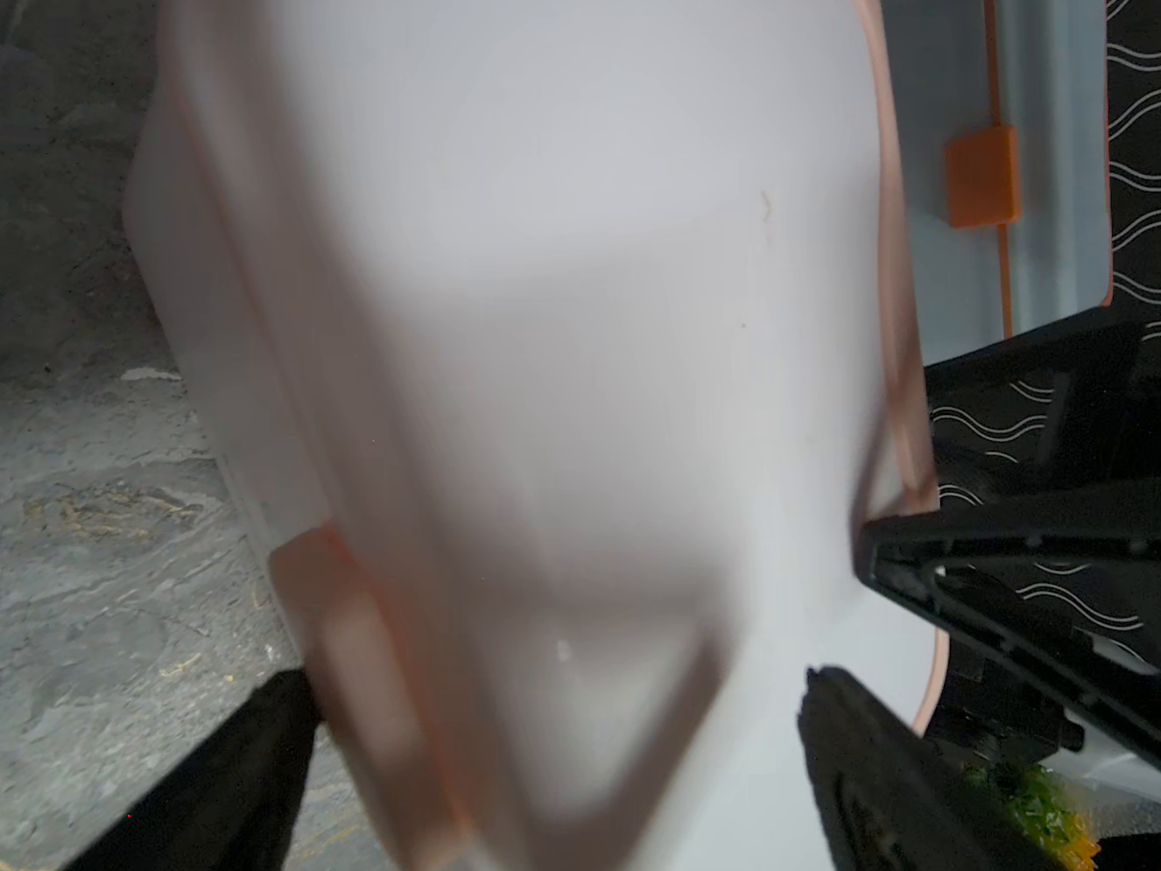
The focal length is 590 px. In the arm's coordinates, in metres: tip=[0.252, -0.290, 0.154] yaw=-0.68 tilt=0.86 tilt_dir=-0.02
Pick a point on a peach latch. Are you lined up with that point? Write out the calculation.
Peach latch: at (366, 697)
Spot straight below the gripper: (286, 544)
Error right in the picture ≈ -0.028 m, ignoring height (the point only appears right of the landing spot because of the viewpoint)
Error up in the picture ≈ 0.006 m, ignoring height (the point only appears below the landing spot because of the viewpoint)
Picture right, in the arm's axes = (cos(yaw), sin(yaw)) = (cos(-0.68), sin(-0.68)) = (0.778, -0.629)
Picture up, in the arm's axes = (-sin(yaw), cos(yaw)) = (0.629, 0.778)
Move = error right × picture right + error up × picture up = -0.028 × (0.778, -0.629) + 0.006 × (0.629, 0.778) = (-0.018, 0.022) m
Goal = tip + move = (0.252, -0.290) + (-0.018, 0.022) = (0.234, -0.268) m
Length of the move = √((-0.018)² + 0.022²) = 0.028 m
Lined up (within 0.02 m)? 0.028 ≥ 0.02, so no
